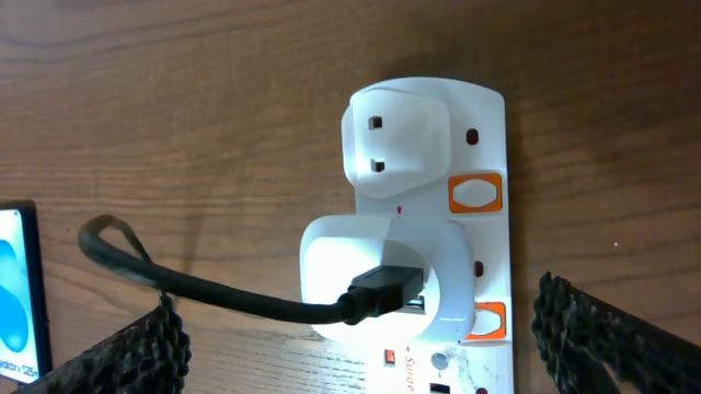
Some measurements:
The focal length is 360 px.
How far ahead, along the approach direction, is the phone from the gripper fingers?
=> About 0.15 metres along the axis.
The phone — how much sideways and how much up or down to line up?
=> That's 0.28 metres to the left and 0.18 metres down.
